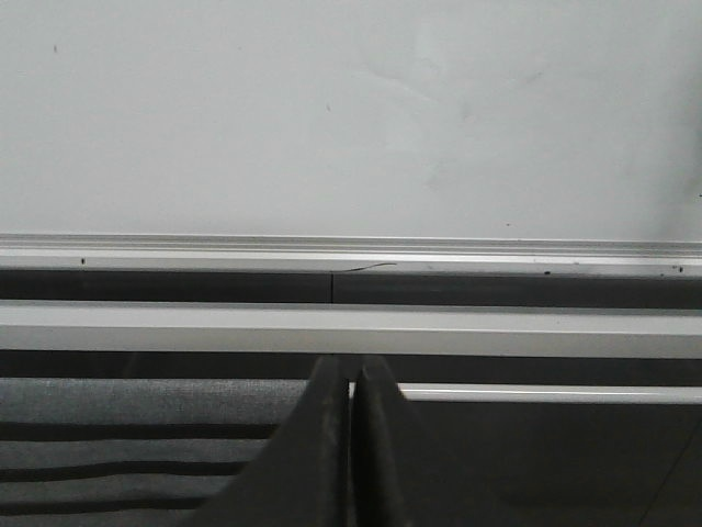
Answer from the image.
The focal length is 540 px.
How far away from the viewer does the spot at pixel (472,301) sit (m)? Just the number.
0.282

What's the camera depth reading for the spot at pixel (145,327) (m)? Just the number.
0.277

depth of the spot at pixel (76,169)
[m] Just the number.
0.230

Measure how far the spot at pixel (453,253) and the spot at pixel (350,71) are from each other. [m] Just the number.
0.098

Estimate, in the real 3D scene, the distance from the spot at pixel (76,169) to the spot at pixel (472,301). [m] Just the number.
0.196

